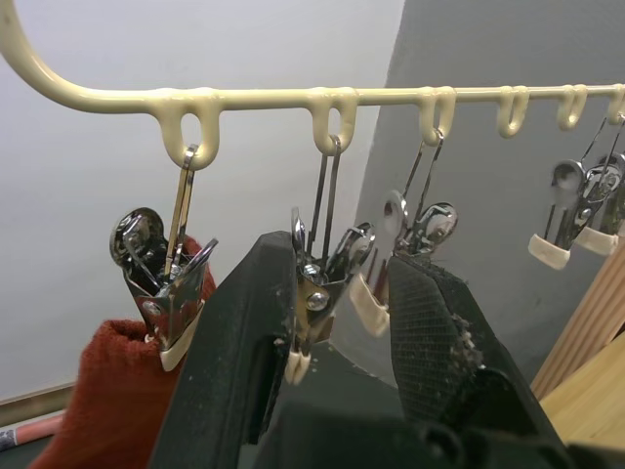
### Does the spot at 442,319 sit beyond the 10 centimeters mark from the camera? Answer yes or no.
no

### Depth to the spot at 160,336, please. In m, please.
The depth is 0.127 meters.

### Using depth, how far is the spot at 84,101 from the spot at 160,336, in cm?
That's roughly 7.4 centimeters.

